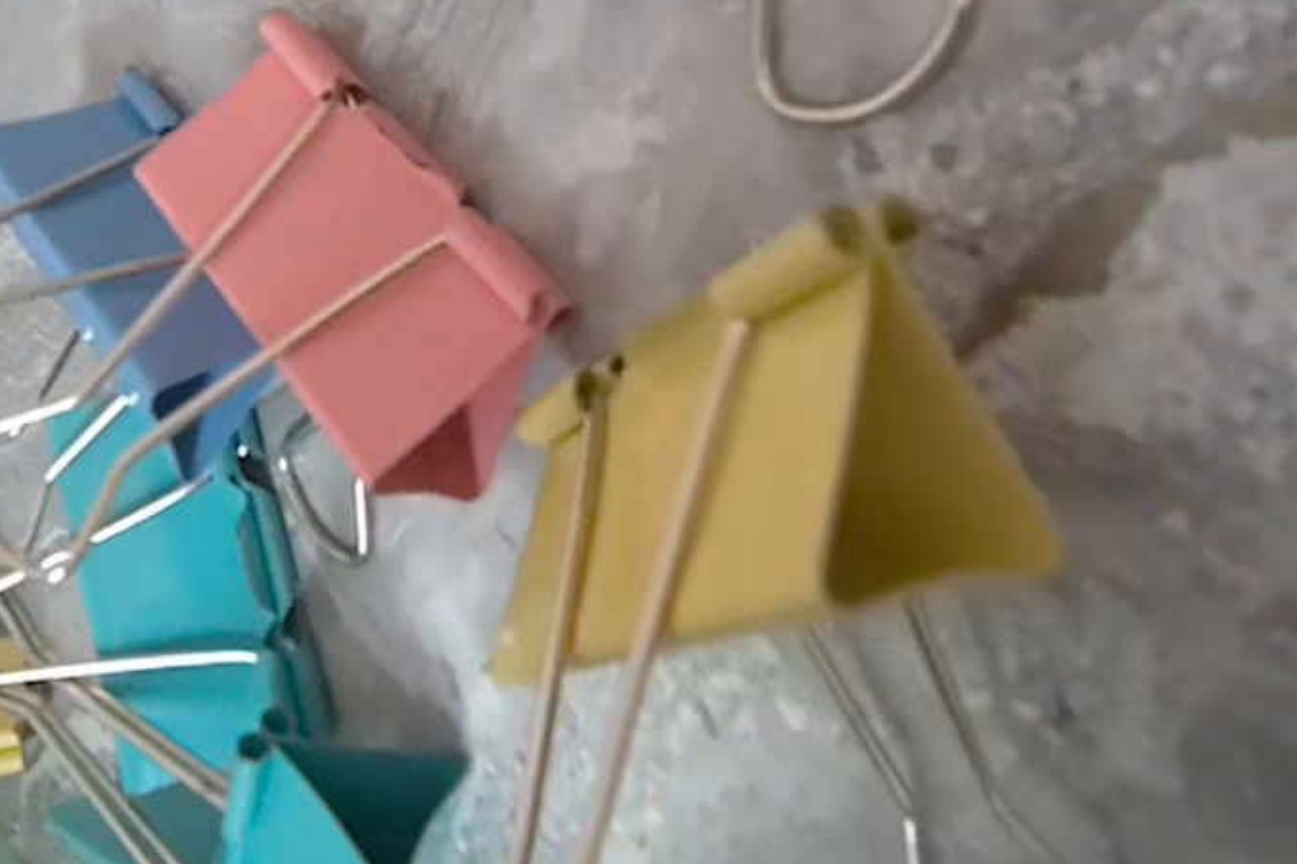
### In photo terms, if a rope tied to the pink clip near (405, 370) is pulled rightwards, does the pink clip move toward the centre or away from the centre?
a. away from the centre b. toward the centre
b. toward the centre

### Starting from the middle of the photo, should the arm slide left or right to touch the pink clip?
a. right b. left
b. left

